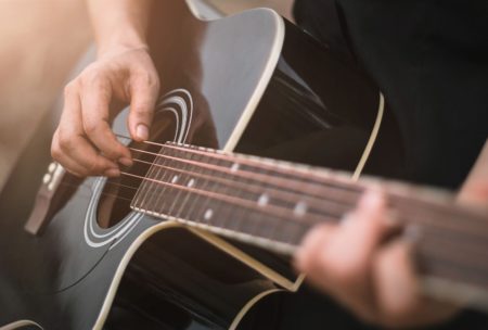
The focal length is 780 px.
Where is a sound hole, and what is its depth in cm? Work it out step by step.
Position in the image: (137, 172)
Opposite edges: (100, 226), (170, 114)
Size in pixels = √((170 − 100)² + (226 − 114)²) = 132 px
Actual size ≈ 11.4 cm
Depth = focal length × actual size ÷ size in pixels = 780 × 11.4 ÷ 132 = 67.4 cm
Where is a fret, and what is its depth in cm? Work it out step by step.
Position in the image: (208, 202)
Opposite edges: (206, 224), (212, 157)
Size in pixels = √((212 − 206)² + (224 − 157)²) = 67 px
Actual size ≈ 4.5 cm
Depth = focal length × actual size ÷ size in pixels = 780 × 4.5 ÷ 67 = 52.4 cm
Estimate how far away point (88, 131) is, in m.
0.672
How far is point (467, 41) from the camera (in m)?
0.631
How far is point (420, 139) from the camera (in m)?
0.655
